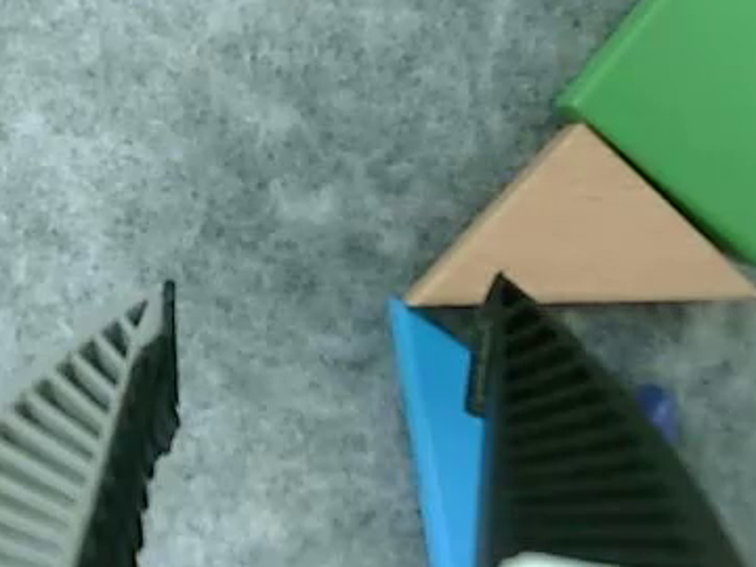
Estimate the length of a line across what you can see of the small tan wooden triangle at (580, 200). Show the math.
Real span: about 2.4 cm
Opposite edges: (579, 124), (582, 301)
Span in pixels = sqrt((582 - 579)^2 + (301 - 124)^2) = 177 px
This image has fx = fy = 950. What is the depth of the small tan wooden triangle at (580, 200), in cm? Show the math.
Distance from the camera = focal length * real span / span in pixels = 950 * 2.4 / 177 = 12.9 cm
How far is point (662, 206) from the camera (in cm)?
12.8
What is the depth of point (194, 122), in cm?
13.6
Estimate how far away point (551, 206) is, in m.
0.128
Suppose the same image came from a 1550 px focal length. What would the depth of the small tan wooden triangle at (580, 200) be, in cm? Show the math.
Distance from the camera = focal length * real span / span in pixels = 1550 * 2.4 / 177 = 21.0 cm
